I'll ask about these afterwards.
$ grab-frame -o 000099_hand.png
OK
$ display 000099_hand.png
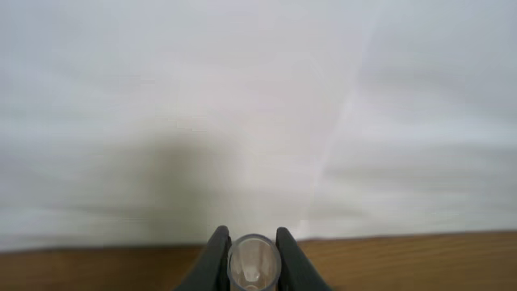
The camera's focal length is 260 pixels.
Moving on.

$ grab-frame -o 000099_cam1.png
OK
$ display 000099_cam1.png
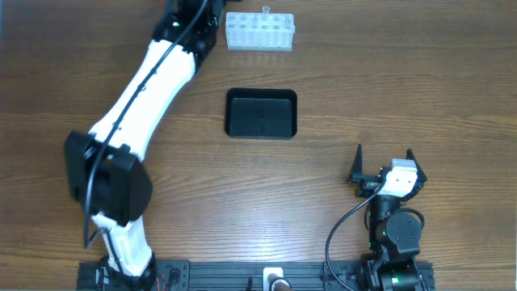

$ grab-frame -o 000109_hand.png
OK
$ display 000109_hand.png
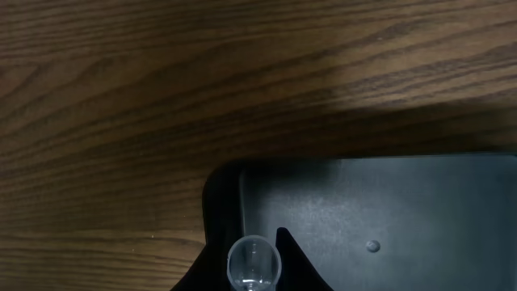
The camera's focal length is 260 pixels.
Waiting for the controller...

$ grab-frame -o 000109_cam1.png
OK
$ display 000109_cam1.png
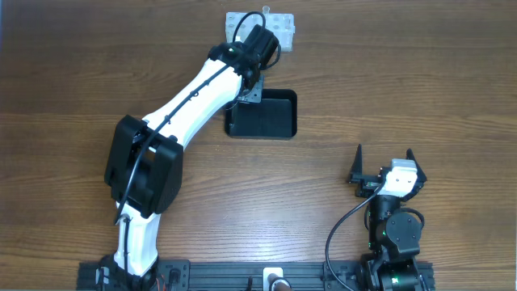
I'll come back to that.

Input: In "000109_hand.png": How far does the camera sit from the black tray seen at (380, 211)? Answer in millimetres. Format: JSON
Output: {"value_mm": 161}
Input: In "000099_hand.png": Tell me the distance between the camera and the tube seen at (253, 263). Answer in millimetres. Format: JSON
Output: {"value_mm": 85}
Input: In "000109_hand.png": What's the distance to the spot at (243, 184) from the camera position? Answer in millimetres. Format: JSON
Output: {"value_mm": 169}
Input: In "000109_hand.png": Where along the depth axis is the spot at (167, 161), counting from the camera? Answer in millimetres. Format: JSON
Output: {"value_mm": 177}
